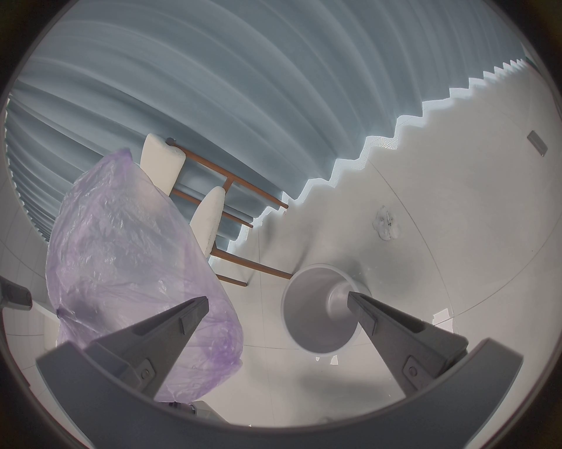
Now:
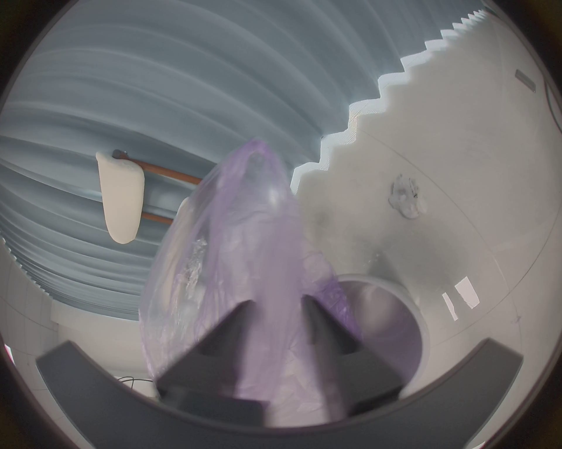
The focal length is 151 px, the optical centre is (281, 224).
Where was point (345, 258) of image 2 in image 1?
[331, 259]
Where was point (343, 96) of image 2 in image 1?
[363, 129]
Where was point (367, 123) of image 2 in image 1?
[376, 157]
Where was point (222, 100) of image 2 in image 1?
[263, 119]
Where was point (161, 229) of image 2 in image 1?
[185, 204]
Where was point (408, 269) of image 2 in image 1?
[374, 276]
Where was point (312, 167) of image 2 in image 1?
[322, 182]
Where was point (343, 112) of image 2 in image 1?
[358, 143]
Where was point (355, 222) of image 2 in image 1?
[344, 234]
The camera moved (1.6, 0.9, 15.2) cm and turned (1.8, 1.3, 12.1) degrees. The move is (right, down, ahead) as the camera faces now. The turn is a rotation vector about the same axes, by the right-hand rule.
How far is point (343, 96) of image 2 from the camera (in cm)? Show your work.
Same point in image 1: (363, 129)
Lens distortion: too large to triangulate
Estimated depth ≈ 46.8 cm
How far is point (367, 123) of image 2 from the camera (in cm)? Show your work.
Same point in image 1: (376, 157)
Lens distortion: too large to triangulate
Estimated depth ≈ 48.7 cm
